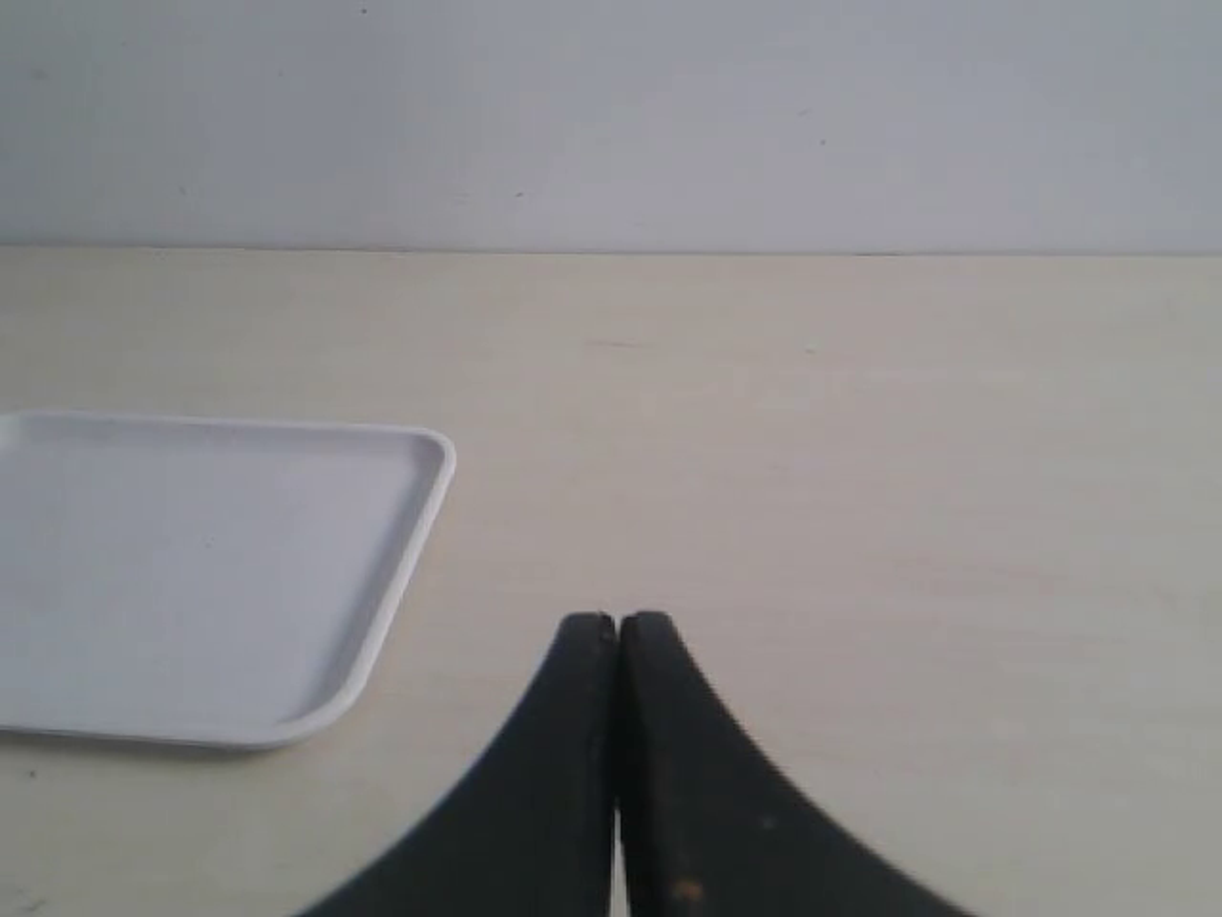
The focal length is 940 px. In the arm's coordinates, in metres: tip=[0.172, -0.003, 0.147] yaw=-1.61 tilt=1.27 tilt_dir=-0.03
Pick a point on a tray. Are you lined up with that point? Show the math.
Tray: pixel (189, 575)
Where the gripper would land if lowered straight down: below the image
Gap right in the image ≈ -0.178 m
Gap up in the image ≈ 0.200 m
Image right, in the arm's axes = (cos(yaw), sin(yaw)) = (cos(-1.61), sin(-1.61)) = (-0.039, -0.999)
Image up, in the arm's axes = (-sin(yaw), cos(yaw)) = (0.999, -0.039)
Move = gap right × image right + gap up × image up = -0.178 × (-0.039, -0.999) + 0.200 × (0.999, -0.039) = (0.207, 0.170) m
New position = tip + move = (0.172, -0.003) + (0.207, 0.170) = (0.379, 0.167) m
Distance to move = √(0.207² + 0.170²) = 0.268 m
Lined up (within 0.02 m)? 0.268 ≥ 0.02, so no
